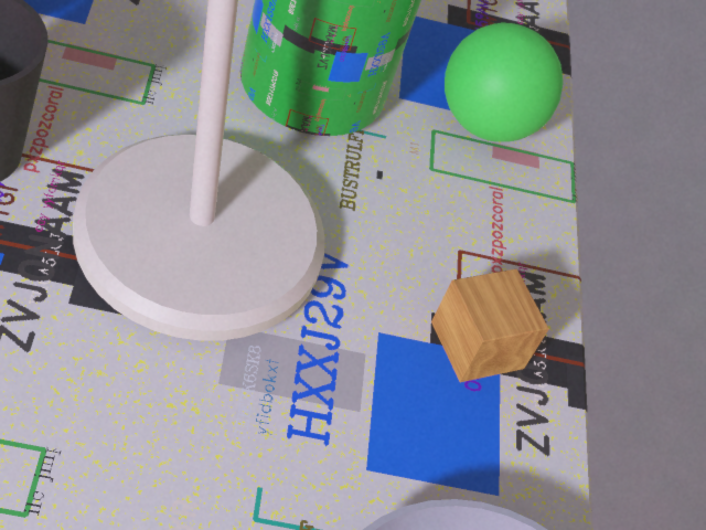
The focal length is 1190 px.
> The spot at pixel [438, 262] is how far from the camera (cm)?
60.0 centimetres, roughly.
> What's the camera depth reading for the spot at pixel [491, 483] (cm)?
Somewhere near 52.8 centimetres.
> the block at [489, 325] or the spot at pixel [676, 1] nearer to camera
It's the block at [489, 325].
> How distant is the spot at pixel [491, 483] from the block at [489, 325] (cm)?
I get 7.0 centimetres.
